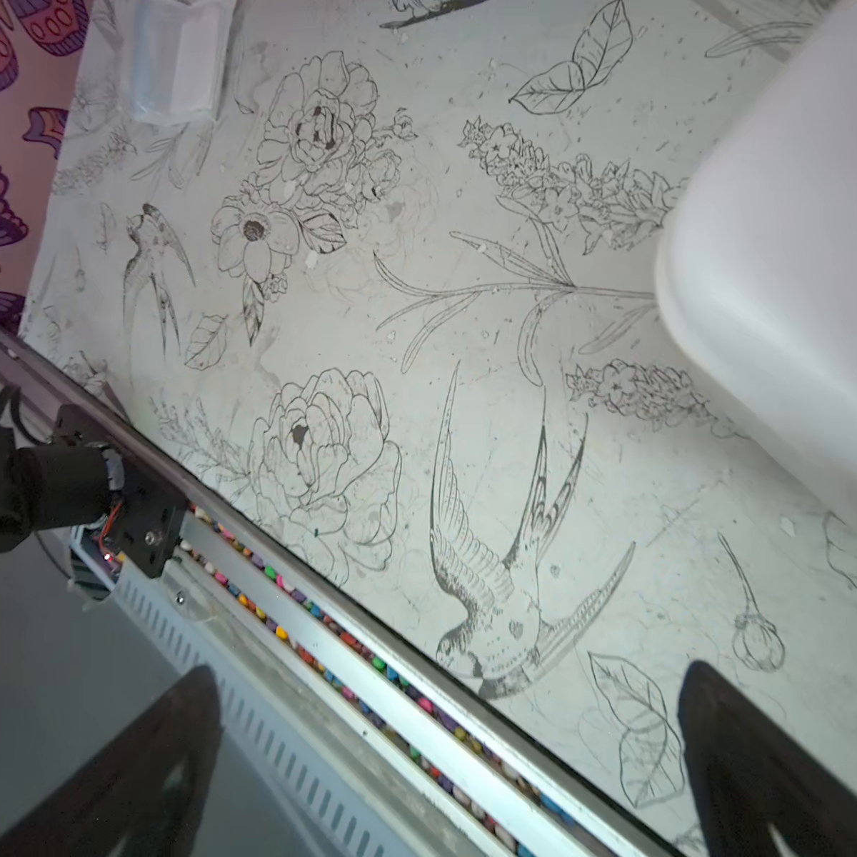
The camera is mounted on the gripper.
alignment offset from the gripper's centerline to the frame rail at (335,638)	74 mm to the left, 172 mm down
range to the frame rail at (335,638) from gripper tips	246 mm
